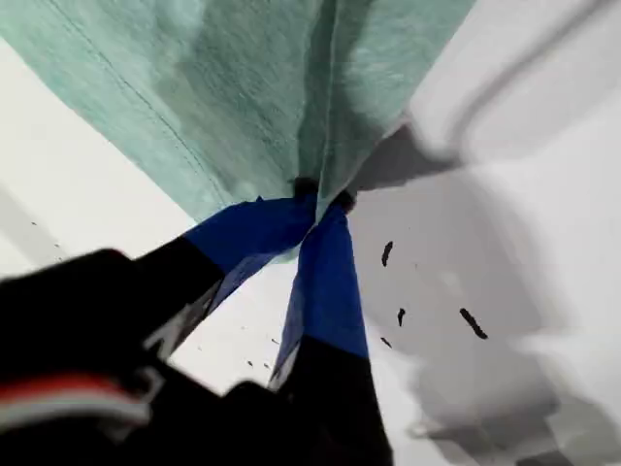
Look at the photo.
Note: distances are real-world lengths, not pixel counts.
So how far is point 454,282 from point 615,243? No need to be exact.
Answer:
They're about 5 cm apart.
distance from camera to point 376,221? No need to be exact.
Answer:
Somewhere near 16 cm.
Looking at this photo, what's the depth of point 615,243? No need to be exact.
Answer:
Depth: 14 cm.
